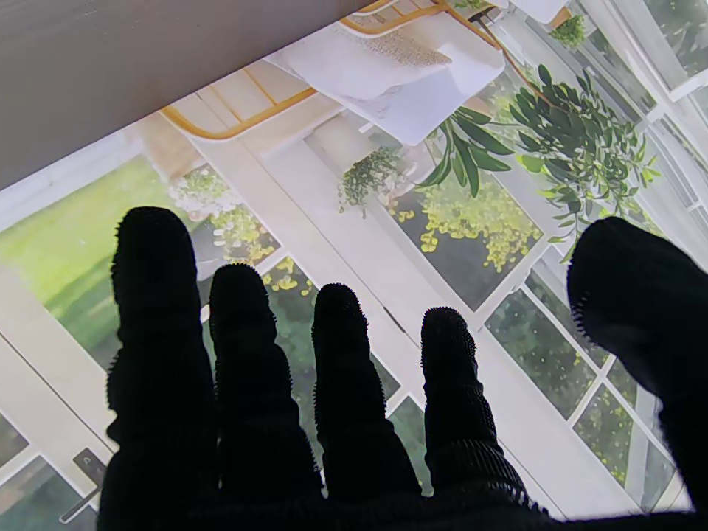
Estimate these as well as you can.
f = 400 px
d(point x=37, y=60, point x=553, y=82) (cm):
71.7
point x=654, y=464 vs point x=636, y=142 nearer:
point x=654, y=464
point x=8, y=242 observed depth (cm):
38.0
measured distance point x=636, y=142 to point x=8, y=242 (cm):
92.9
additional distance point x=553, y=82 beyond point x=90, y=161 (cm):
27.1
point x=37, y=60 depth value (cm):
26.7
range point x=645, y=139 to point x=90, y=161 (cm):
88.1
